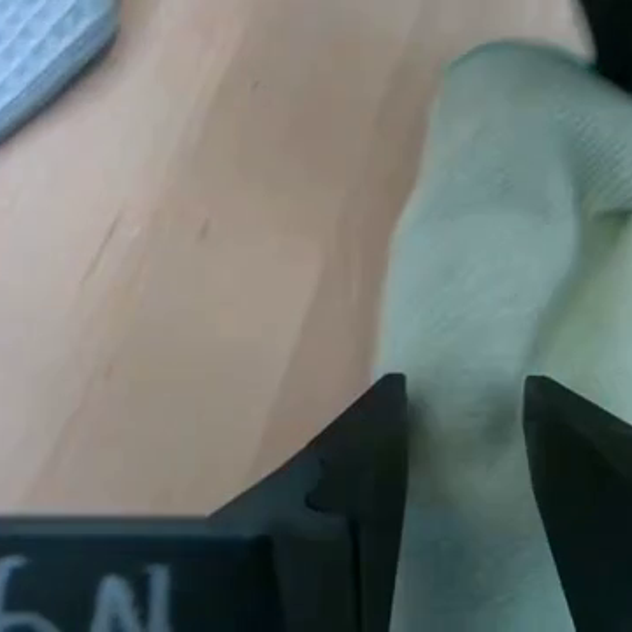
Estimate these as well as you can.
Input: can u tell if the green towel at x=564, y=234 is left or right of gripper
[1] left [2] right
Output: [2] right
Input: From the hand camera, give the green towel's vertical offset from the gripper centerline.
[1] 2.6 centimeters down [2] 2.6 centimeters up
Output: [2] 2.6 centimeters up
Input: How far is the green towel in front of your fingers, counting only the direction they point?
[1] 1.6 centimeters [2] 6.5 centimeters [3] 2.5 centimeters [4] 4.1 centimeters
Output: [4] 4.1 centimeters
